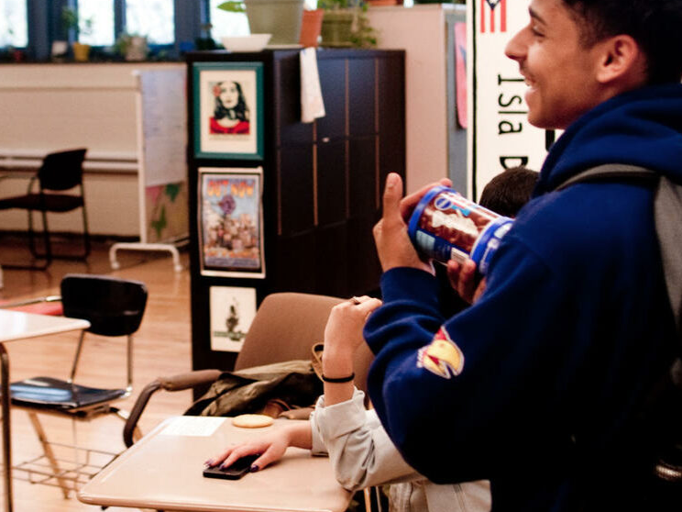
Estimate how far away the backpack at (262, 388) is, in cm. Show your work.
Edge pixels: (187, 409), (322, 388)
Real span ≈ 35.2 cm
Apparent span = √((322 − 187)² + (409 − 388)²) = 137 px
Focal length ≈ 1100 px
Depth = focal length × real span / apparent span = 1100 × 35.2 / 137 = 282.6 cm
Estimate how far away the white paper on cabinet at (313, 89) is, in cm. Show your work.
Edge pixels: (310, 47), (312, 122)
Real span ≈ 36.9 cm
Apparent span = √((312 − 310)² + (122 − 47)²) = 75 px
Depth = focal length × real span / apparent span = 1100 × 36.9 / 75 = 541.2 cm
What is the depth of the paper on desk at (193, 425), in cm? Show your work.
Edge pixels: (163, 425), (219, 427)
Real span ≈ 12.6 cm
Apparent span = √((219 − 163)² + (427 − 425)²) = 56 px
Depth = focal length × real span / apparent span = 1100 × 12.6 / 56 = 247.5 cm
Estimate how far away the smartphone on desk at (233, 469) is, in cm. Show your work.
Edge pixels: (202, 471), (259, 457)
Real span ≈ 11.5 cm
Apparent span = √((259 − 202)² + (471 − 457)²) = 59 px
Depth = focal length × real span / apparent span = 1100 × 11.5 / 59 = 214.4 cm
